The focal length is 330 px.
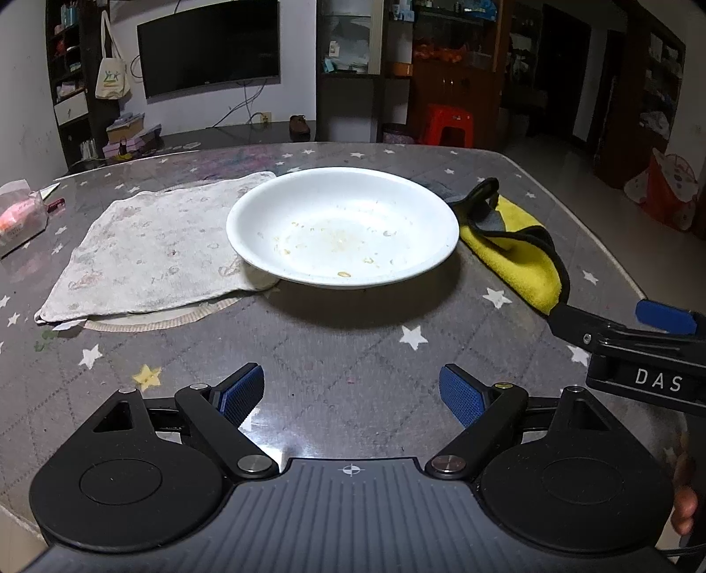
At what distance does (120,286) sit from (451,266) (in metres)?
0.35

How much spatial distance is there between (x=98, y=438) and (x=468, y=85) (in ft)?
8.72

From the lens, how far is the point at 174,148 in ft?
5.86

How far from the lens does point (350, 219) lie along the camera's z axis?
37.4cm

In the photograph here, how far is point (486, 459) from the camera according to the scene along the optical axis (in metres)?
0.06

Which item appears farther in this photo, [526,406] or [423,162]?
[423,162]

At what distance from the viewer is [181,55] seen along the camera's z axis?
1.65 metres

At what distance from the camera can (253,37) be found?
166.8 cm

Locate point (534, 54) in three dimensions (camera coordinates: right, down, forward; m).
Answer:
(2.422, -3.126, 3.021)

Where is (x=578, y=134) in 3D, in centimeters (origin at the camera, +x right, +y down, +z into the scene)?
(333.6, -228.8, 358.5)

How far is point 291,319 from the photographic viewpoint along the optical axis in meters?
0.27

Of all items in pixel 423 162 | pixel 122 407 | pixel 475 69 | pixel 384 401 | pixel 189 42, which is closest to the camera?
pixel 122 407

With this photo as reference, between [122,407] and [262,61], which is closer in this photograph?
[122,407]

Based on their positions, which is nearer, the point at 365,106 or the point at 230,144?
the point at 230,144

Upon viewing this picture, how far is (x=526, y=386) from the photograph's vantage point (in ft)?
0.72

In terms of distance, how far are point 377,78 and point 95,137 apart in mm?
2058

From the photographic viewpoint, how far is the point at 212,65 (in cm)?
176.3

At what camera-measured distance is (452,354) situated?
24.3 cm

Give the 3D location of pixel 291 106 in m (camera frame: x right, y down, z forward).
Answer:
(-0.437, -1.319, 2.087)

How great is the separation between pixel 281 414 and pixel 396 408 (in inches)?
2.99

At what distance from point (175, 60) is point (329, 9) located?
1.15 m

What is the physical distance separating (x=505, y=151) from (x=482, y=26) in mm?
1374

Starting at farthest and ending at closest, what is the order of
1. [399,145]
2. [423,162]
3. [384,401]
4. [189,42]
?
1. [189,42]
2. [399,145]
3. [423,162]
4. [384,401]
